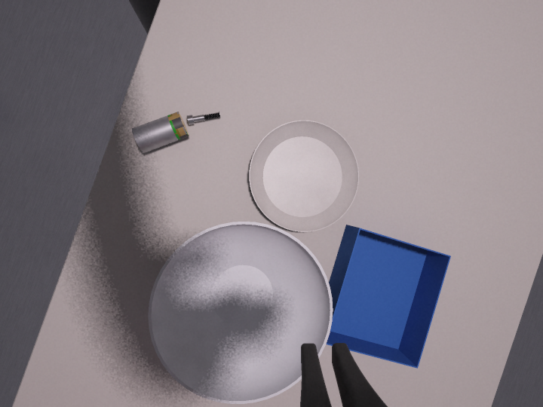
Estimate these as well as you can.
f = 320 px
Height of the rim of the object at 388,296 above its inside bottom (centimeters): 5
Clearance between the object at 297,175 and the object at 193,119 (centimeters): 6
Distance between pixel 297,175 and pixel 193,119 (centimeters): 16
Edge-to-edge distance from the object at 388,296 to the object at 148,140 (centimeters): 25
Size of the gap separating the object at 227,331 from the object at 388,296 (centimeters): 1
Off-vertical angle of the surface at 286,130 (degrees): 54
